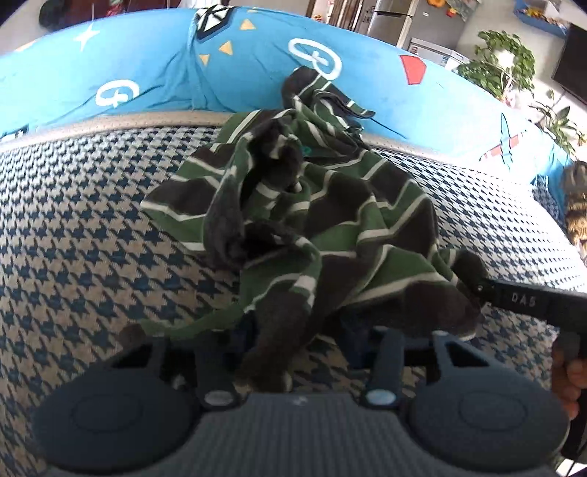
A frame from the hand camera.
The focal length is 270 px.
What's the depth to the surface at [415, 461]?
Around 38 mm.

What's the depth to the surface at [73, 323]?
Around 138 mm.

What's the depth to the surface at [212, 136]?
Around 308 mm.

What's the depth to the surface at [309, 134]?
Around 266 mm.

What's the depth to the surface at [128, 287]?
Around 169 mm.

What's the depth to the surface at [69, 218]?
Around 186 mm.

